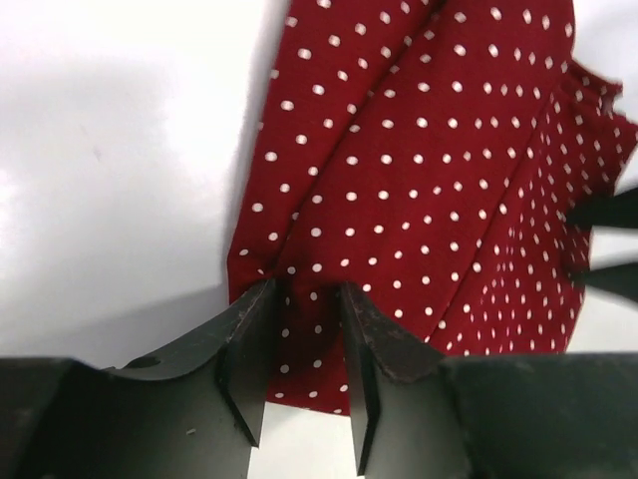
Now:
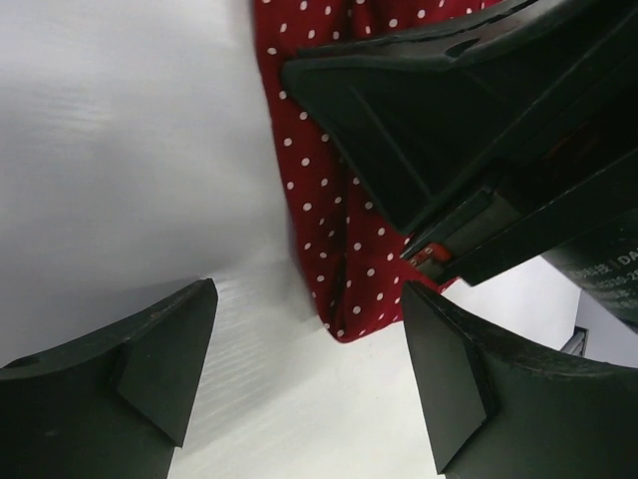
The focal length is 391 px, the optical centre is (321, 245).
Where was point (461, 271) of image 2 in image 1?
moved
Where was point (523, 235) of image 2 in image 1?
moved
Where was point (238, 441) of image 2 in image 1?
out of view
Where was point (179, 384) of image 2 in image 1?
on the gripper
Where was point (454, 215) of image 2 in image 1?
moved
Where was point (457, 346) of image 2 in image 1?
on the gripper
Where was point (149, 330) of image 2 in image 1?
on the gripper
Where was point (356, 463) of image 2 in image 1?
out of view
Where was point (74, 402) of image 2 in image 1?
on the gripper
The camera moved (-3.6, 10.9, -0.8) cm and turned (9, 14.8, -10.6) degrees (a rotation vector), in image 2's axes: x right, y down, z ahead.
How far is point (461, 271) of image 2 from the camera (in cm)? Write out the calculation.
Match in image 1: it moved, so can't triangulate
Estimated depth: about 11.9 cm
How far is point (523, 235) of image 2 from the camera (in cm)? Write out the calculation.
Match in image 1: it moved, so can't triangulate
Estimated depth: about 9.5 cm
